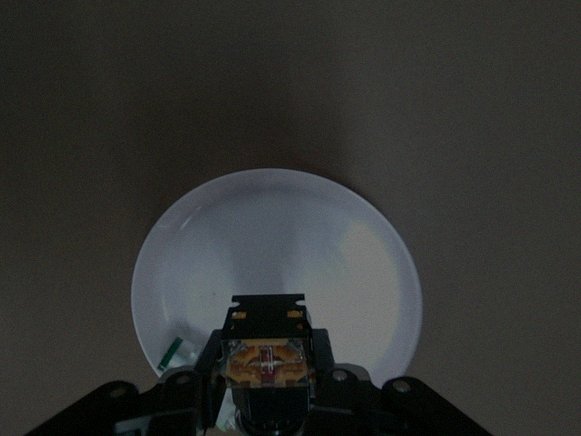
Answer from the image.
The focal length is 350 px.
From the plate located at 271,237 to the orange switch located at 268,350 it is 10.0 centimeters.
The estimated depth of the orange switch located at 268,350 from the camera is 13.4 centimeters.
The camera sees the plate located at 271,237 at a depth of 22.6 centimeters.
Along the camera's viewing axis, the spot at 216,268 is 23.3 centimeters out.
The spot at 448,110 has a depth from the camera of 20.8 centimeters.
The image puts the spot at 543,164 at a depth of 21.2 centimeters.
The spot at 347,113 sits 21.1 centimeters from the camera.
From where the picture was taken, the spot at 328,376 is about 11.6 centimeters away.
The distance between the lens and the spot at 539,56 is 19.9 centimeters.
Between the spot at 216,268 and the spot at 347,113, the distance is 12.9 centimeters.
